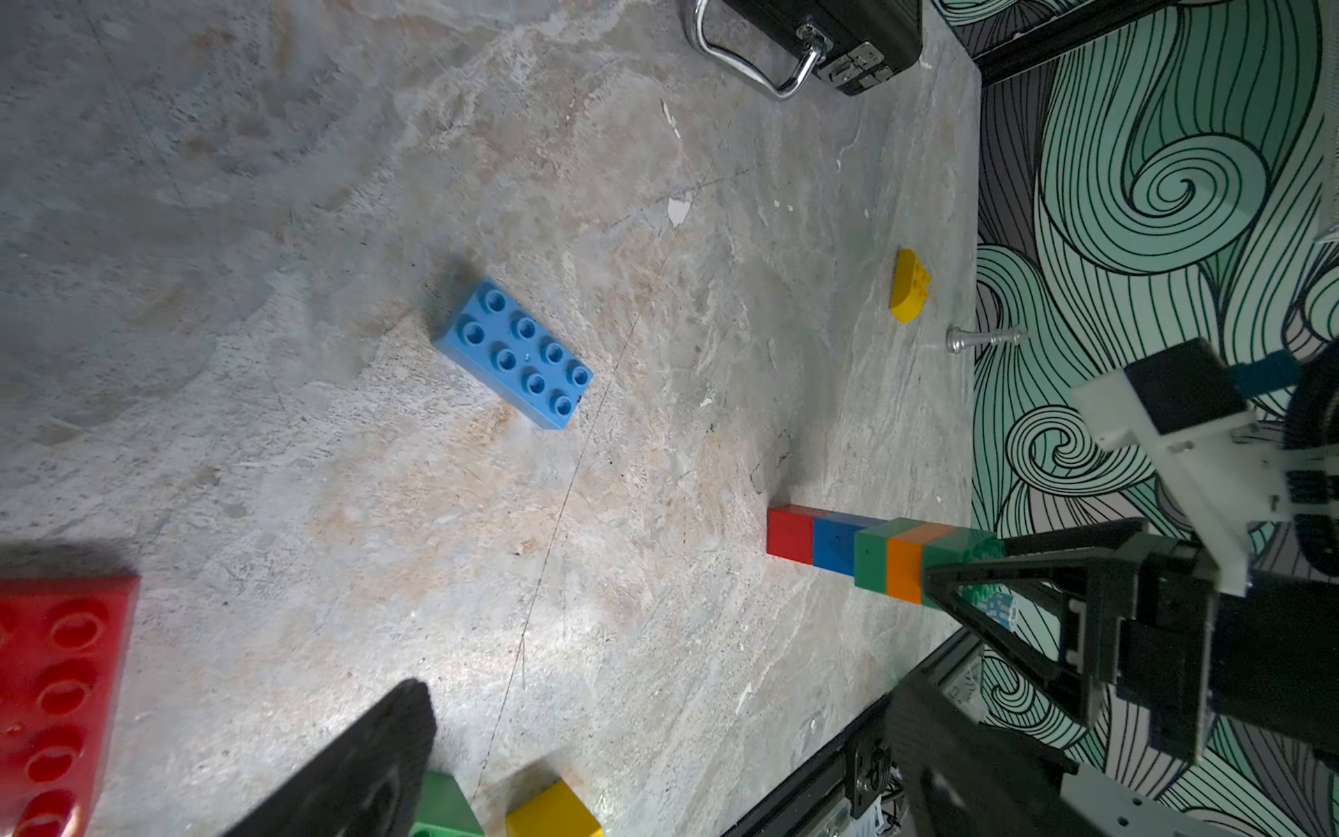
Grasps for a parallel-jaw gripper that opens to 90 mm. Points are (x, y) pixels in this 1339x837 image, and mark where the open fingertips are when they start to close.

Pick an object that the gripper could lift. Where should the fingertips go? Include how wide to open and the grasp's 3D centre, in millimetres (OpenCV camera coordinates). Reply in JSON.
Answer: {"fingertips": [[481, 413], [544, 314]], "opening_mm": 54, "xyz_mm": [-68, -28, 218]}

